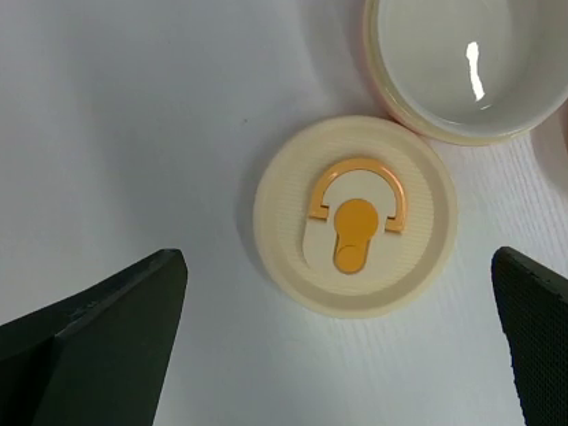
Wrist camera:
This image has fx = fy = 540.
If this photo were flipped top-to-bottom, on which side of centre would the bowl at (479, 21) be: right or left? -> right
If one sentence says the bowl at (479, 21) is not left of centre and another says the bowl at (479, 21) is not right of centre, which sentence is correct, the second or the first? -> the first
